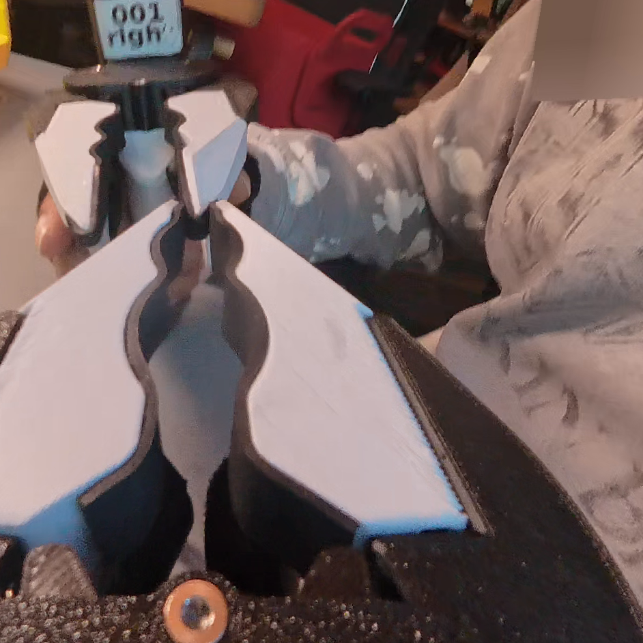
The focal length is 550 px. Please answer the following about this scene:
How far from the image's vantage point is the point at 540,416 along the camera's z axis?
0.884 feet

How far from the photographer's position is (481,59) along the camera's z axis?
39.8cm

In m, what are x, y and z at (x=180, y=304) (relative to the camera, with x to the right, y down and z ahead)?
(-0.089, -0.012, 0.326)

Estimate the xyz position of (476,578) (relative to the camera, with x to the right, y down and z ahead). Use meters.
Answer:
(0.015, 0.027, 0.067)

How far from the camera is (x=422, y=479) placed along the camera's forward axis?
0.076m

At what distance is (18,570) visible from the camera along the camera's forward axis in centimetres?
5.8

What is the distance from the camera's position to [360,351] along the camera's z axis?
0.304 ft

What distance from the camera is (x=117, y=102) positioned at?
21.3 cm

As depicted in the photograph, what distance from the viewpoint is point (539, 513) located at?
0.246 feet

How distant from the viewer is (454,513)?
7.3cm

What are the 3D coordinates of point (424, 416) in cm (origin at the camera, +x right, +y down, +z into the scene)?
(1.3, 1.3, 8.4)

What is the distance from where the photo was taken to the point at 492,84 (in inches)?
14.92
